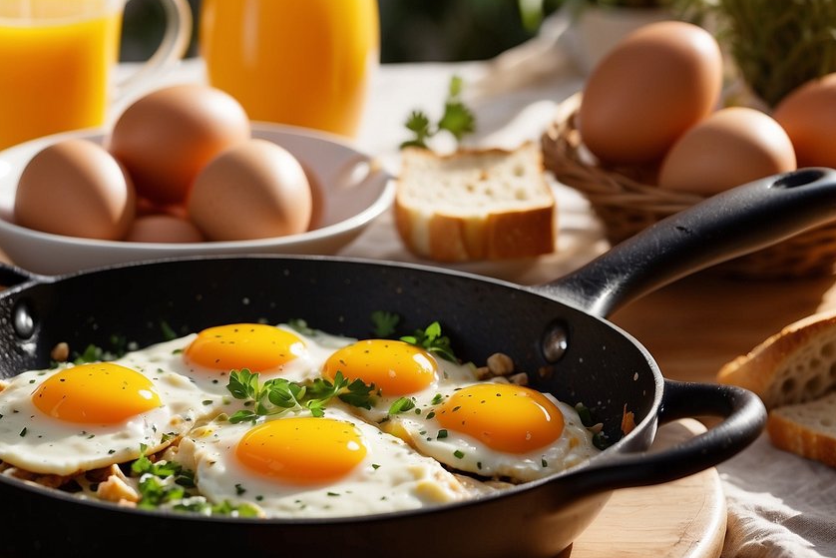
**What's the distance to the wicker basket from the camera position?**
86.2cm

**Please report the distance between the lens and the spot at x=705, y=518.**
67.2cm

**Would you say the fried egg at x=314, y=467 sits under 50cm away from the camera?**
nope

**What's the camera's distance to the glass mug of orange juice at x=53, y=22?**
96.6cm

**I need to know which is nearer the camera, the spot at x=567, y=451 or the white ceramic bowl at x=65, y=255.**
the spot at x=567, y=451

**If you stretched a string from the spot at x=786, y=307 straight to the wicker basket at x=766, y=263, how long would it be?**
2.1cm

